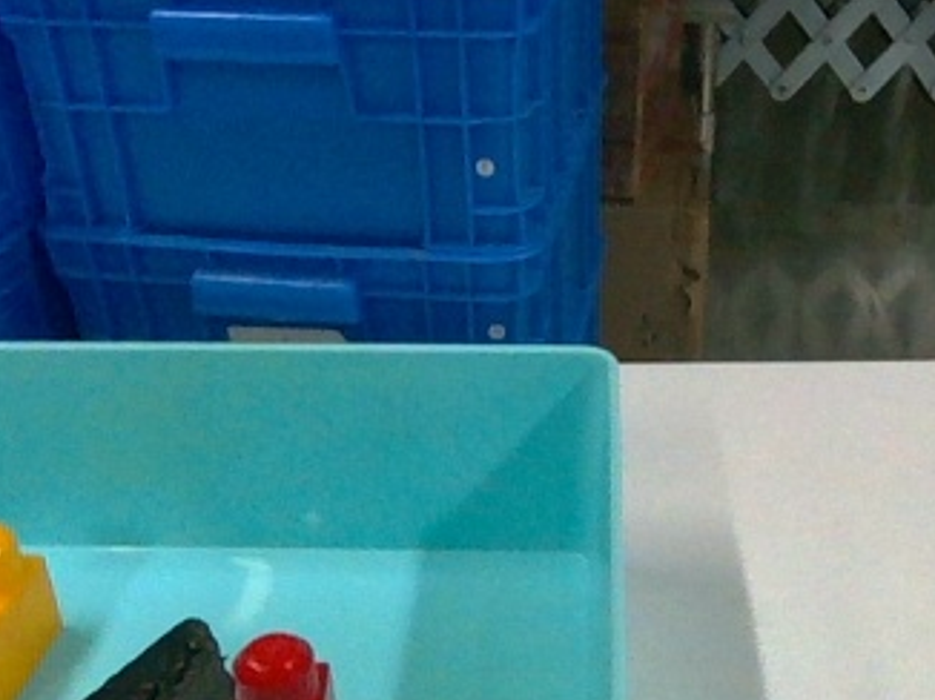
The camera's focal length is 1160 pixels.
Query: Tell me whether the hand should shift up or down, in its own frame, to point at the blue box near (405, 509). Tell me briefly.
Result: The gripper should go down.
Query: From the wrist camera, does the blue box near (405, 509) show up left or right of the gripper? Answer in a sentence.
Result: To reach the blue box near (405, 509), the hand has to go left.
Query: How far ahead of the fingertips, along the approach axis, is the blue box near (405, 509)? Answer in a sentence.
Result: Only counting the approach direction, the blue box near (405, 509) is forward of the fingertip plane by 322 mm.
